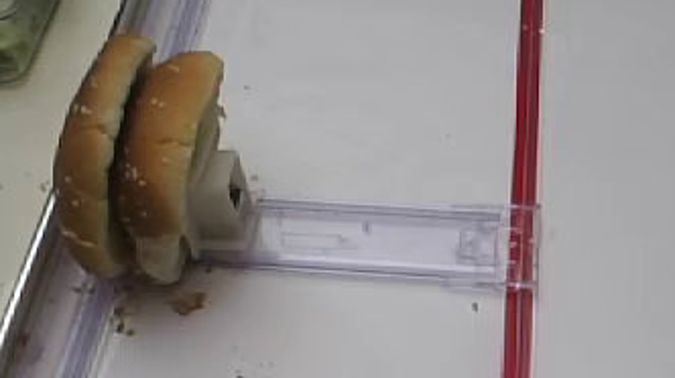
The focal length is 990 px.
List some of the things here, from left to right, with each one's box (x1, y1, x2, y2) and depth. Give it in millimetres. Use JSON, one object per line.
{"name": "sesame bun", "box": [53, 35, 155, 278], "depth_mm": 334}
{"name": "sesame bun", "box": [114, 53, 224, 285], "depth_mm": 324}

